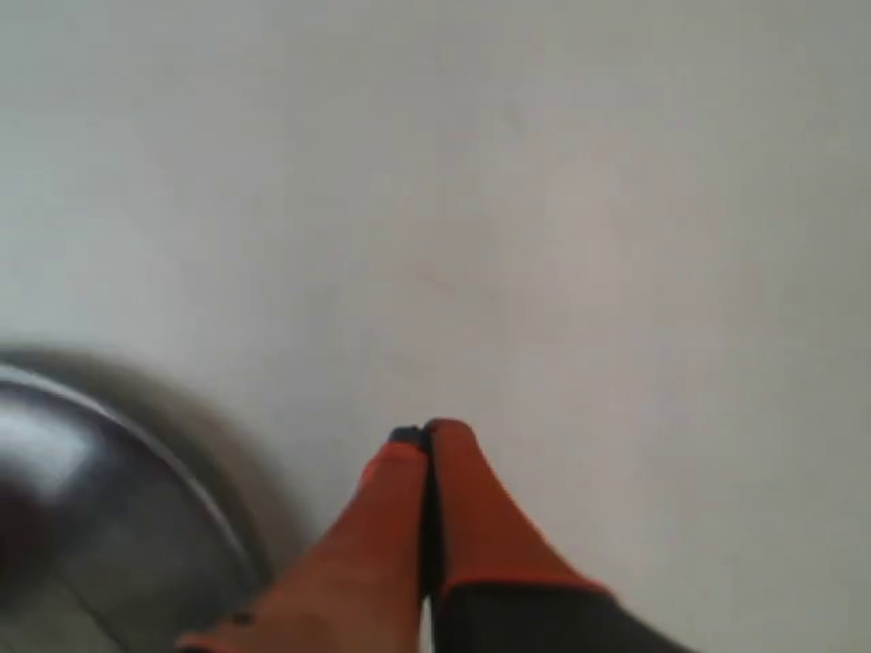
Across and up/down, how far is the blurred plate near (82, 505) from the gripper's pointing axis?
left by 14.0 cm and down by 10.3 cm

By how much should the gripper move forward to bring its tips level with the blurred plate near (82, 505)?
12.8 cm

